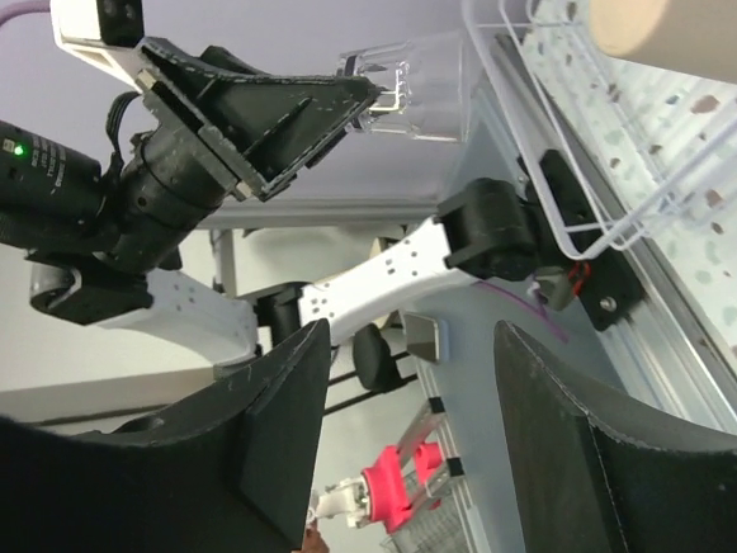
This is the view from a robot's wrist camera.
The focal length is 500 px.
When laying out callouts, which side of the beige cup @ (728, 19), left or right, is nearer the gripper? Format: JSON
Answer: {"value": "left"}
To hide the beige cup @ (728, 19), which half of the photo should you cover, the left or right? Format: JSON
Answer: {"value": "right"}
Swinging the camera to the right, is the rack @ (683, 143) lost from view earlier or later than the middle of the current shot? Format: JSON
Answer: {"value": "later"}
